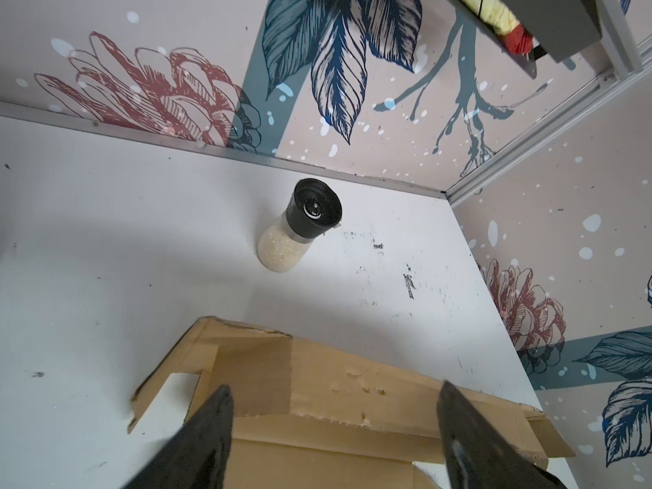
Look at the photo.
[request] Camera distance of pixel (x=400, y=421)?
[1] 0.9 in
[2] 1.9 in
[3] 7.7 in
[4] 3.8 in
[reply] [3]
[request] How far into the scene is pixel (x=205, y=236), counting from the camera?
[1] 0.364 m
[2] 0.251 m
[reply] [1]
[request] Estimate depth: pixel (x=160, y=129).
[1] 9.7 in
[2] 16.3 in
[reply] [2]
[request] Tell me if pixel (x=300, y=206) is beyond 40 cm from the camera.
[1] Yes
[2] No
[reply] [2]
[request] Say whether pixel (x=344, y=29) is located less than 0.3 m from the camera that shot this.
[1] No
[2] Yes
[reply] [1]
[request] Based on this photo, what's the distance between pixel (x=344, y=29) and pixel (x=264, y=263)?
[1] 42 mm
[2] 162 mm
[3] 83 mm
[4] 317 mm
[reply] [4]
